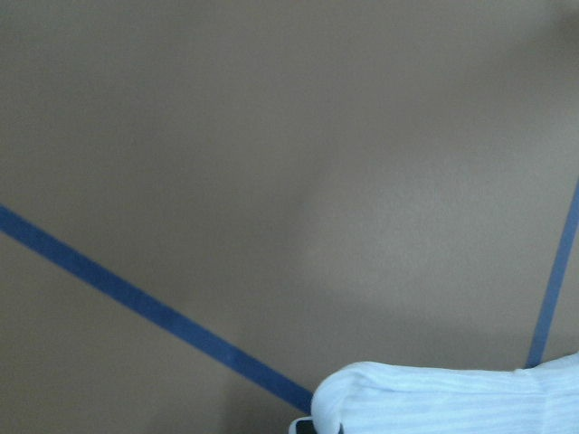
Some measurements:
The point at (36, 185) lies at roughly 8.0 in from the camera.
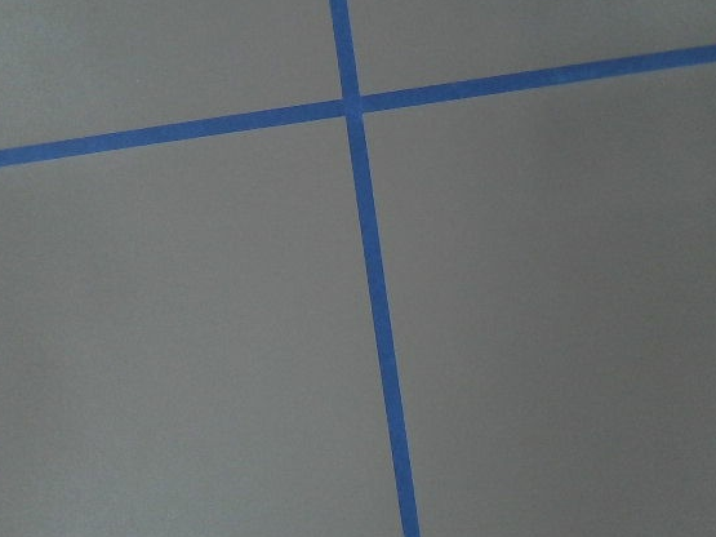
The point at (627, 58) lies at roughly 13.4 in from the camera.
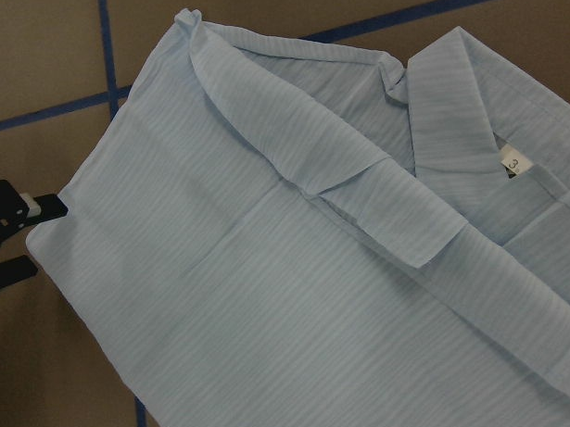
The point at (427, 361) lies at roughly 11.5 in from the camera.
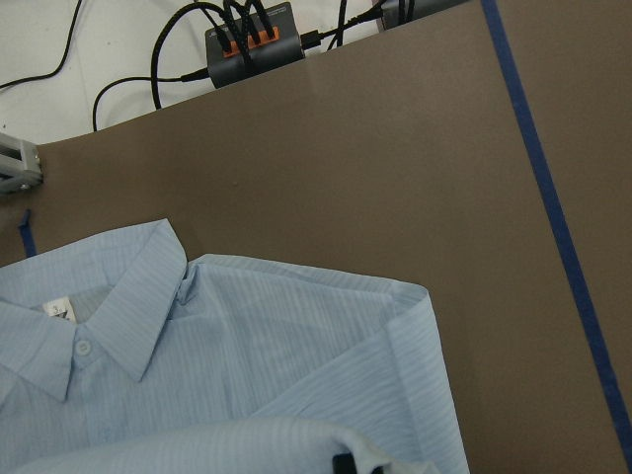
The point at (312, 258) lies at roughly 13.3 in from the camera.
